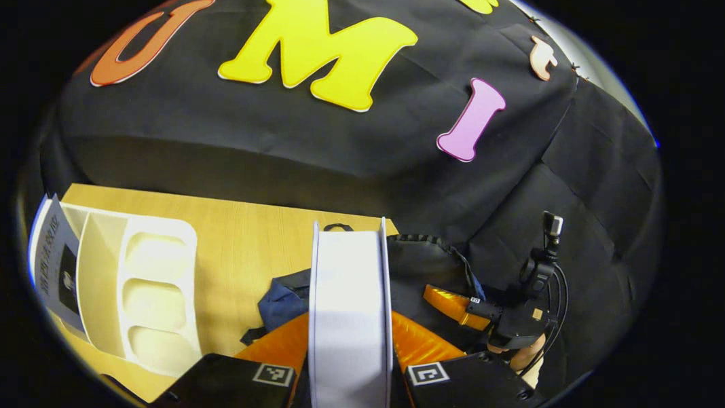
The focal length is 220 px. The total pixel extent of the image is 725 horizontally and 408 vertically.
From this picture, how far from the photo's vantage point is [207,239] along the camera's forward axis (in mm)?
399

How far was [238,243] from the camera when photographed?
44.4 centimetres

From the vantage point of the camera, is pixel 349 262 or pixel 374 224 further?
pixel 374 224

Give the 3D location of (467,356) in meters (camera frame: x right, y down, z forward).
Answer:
(0.045, 0.069, 0.060)

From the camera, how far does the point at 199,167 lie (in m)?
0.407

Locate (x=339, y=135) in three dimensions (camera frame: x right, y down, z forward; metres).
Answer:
(-0.057, -0.198, 0.525)

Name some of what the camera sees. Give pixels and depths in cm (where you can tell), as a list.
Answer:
- white bookshelf [157,293]
- white book [349,280]: 10.3 cm

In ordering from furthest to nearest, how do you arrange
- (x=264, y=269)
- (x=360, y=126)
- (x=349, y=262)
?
(x=360, y=126) > (x=264, y=269) > (x=349, y=262)

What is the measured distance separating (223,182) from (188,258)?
319 mm

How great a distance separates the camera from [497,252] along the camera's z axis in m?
0.739

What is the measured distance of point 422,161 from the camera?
2.045 ft

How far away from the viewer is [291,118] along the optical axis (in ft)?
1.451

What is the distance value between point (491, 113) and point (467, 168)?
0.224 m

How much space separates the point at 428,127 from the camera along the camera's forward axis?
556 mm

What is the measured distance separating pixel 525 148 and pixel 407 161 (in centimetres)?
45.0

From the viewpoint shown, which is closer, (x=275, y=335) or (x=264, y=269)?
(x=275, y=335)

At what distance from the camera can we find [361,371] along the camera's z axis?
0.068 metres

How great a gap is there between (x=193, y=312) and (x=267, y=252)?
310 mm
